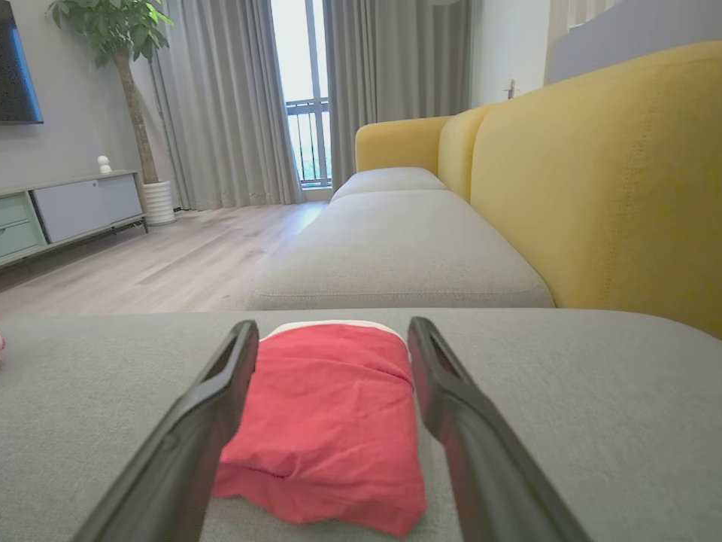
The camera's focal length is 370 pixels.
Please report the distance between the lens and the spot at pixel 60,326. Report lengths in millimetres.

It's 484 millimetres away.

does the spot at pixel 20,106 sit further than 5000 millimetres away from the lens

no

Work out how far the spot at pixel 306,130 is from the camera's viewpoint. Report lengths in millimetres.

Looks like 3819 millimetres.

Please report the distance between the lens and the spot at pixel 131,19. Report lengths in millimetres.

Somewhere near 2747 millimetres.

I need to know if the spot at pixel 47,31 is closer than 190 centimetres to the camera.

no

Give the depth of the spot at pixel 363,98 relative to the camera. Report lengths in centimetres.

Approximately 354.9 centimetres.

